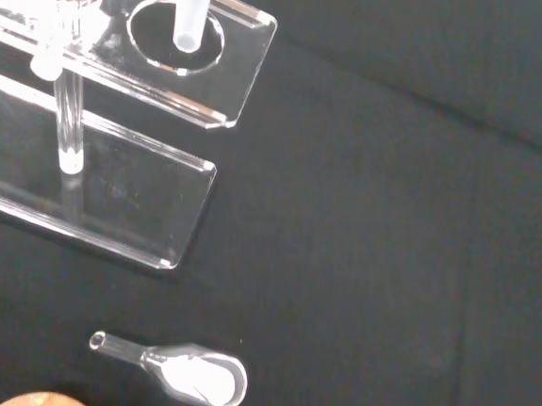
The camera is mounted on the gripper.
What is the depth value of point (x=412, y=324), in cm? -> 46.5 centimeters
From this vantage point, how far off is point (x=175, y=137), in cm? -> 47.3 centimeters
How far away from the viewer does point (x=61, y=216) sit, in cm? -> 41.8 centimeters
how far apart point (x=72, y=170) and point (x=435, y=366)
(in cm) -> 31.6 centimeters
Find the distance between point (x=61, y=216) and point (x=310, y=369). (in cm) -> 21.2 centimeters
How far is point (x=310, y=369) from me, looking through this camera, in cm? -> 42.5 centimeters
